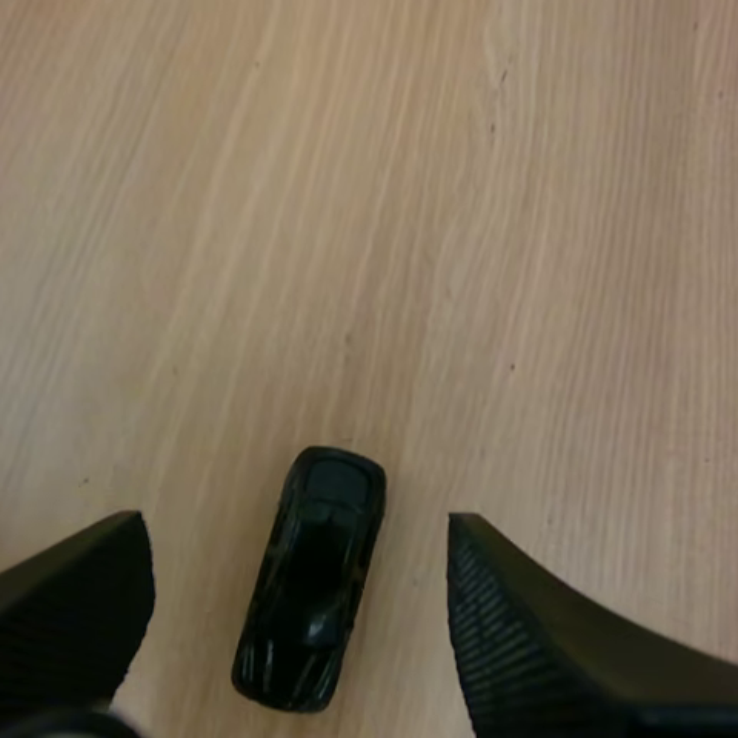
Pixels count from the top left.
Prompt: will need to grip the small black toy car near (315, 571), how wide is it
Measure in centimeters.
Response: 2.7 cm.

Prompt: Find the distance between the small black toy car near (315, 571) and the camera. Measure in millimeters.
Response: 150 mm.

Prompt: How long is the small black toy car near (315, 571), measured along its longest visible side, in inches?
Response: 2.6 in.

